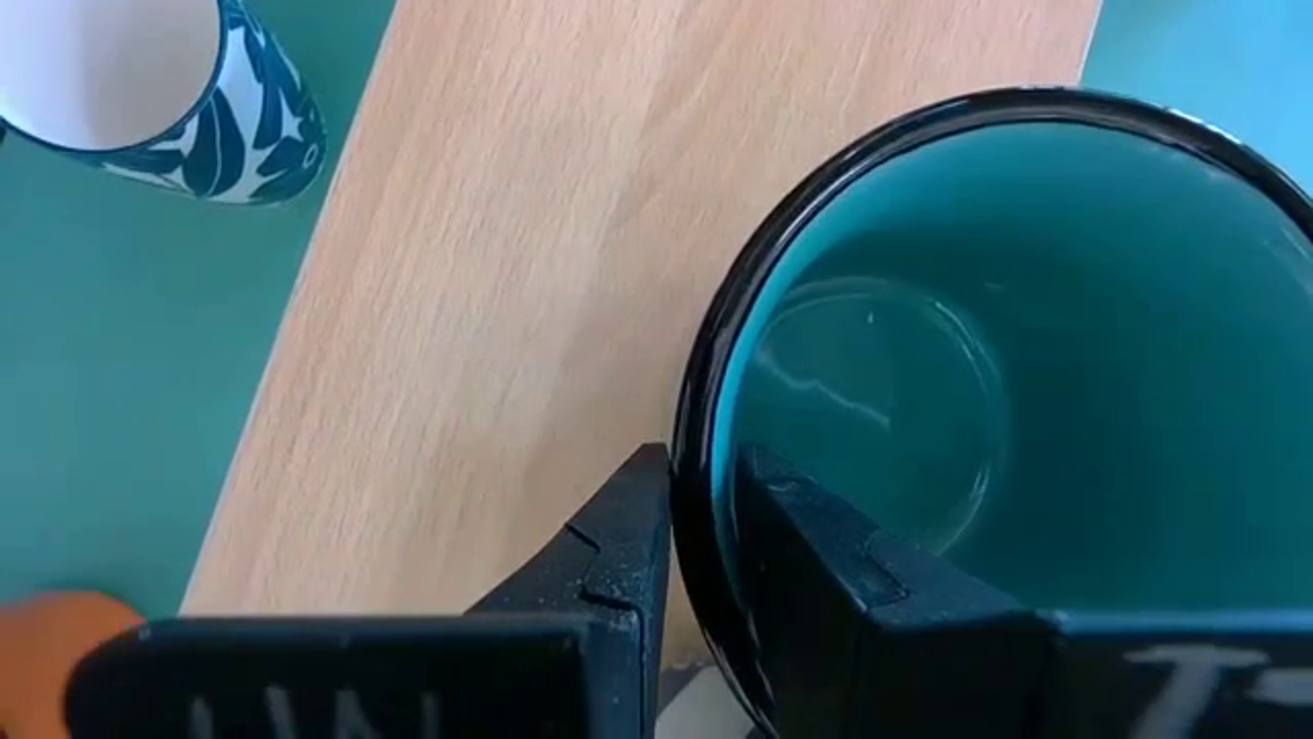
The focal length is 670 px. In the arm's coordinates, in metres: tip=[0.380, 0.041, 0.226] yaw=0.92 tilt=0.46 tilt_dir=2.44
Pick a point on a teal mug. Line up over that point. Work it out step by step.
Teal mug: at (1006, 337)
Where the gripper would land: (715, 481)
Error right in the image ≈ 0.074 m
Error up in the image ≈ 0.030 m
Image right, in the arm's axes = (cos(yaw), sin(yaw)) = (cos(0.92), sin(0.92)) = (0.606, 0.796)
Image up, in the arm's axes = (-sin(yaw), cos(yaw)) = (-0.796, 0.606)
Move = error right × image right + error up × image up = 0.074 × (0.606, 0.796) + 0.030 × (-0.796, 0.606) = (0.021, 0.077) m
Target = tip + move = (0.380, 0.041) + (0.021, 0.077) = (0.401, 0.118) m
Distance to move = √(0.021² + 0.077²) = 0.080 m
Lined up before moving (within 0.02 m)? 0.080 ≥ 0.02, so no
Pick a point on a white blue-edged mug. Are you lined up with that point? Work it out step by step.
White blue-edged mug: at (152, 85)
Where the gripper would land: (715, 481)
Error right in the image ≈ -0.175 m
Error up in the image ≈ 0.124 m
Image right, in the arm's axes = (cos(yaw), sin(yaw)) = (cos(0.92), sin(0.92)) = (0.606, 0.796)
Image up, in the arm's axes = (-sin(yaw), cos(yaw)) = (-0.796, 0.606)
Move = error right × image right + error up × image up = -0.175 × (0.606, 0.796) + 0.124 × (-0.796, 0.606) = (-0.205, -0.064) m
Target = tip + move = (0.380, 0.041) + (-0.205, -0.064) = (0.175, -0.023) m
Distance to move = √((-0.205)² + (-0.064)²) = 0.215 m
Lined up (within 0.02 m)? 0.215 ≥ 0.02, so no
